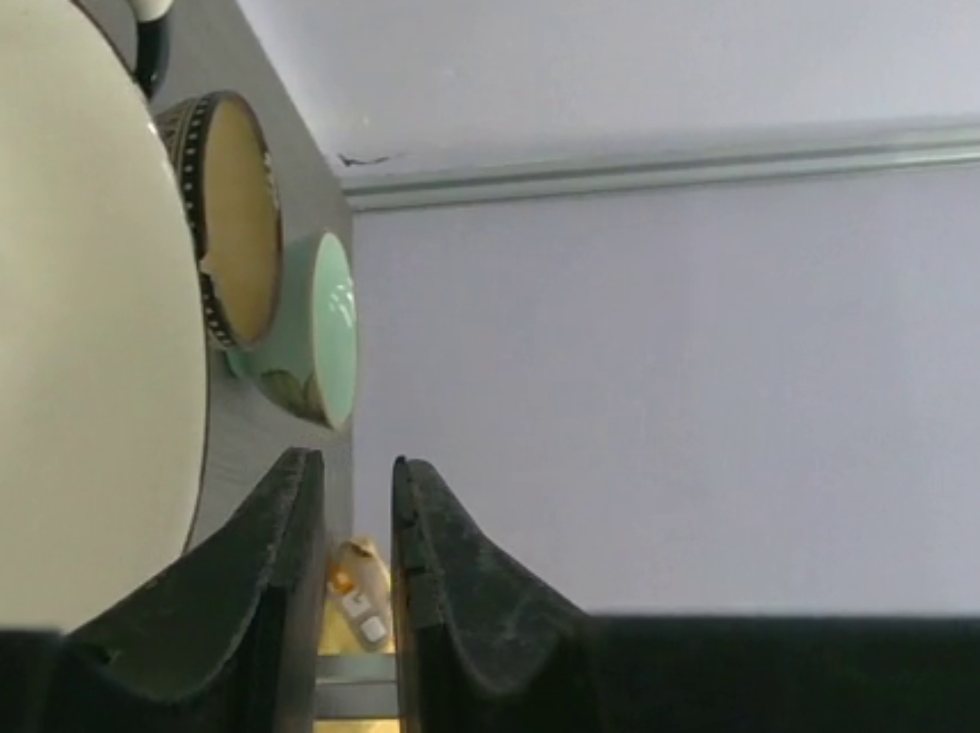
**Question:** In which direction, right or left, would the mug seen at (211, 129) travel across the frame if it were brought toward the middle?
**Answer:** right

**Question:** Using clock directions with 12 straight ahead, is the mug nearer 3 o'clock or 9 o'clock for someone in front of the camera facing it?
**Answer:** 3 o'clock

